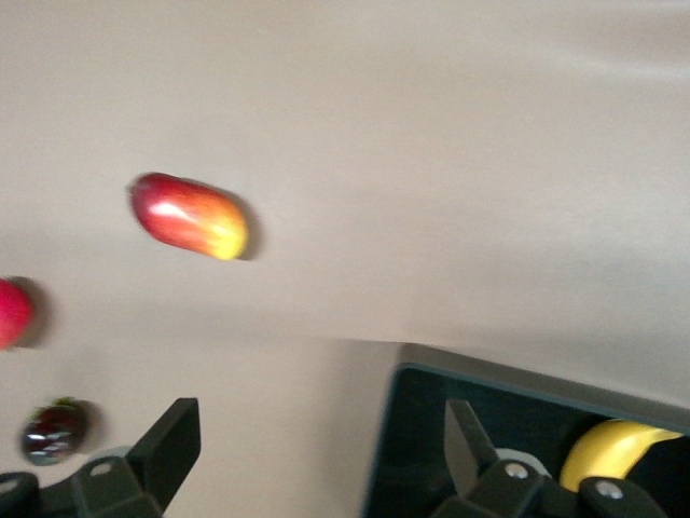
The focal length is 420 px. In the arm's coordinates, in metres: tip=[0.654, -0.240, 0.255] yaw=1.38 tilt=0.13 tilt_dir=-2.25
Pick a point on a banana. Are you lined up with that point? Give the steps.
Banana: pixel (607, 452)
Going straight down, the gripper lands at: (368, 318)
Offset right in the image ≈ 0.214 m
Offset up in the image ≈ -0.116 m
Image right, in the arm's axes = (cos(yaw), sin(yaw)) = (cos(1.38), sin(1.38)) = (0.190, 0.982)
Image up, in the arm's axes = (-sin(yaw), cos(yaw)) = (-0.982, 0.190)
Move = offset right × image right + offset up × image up = 0.214 × (0.190, 0.982) + (-0.116) × (-0.982, 0.190) = (0.155, 0.188) m
Target = tip + move = (0.654, -0.240) + (0.155, 0.188) = (0.809, -0.052) m
Length of the move = √(0.155² + 0.188²) = 0.244 m
Lined up (within 0.02 m)? 0.244 ≥ 0.02, so no
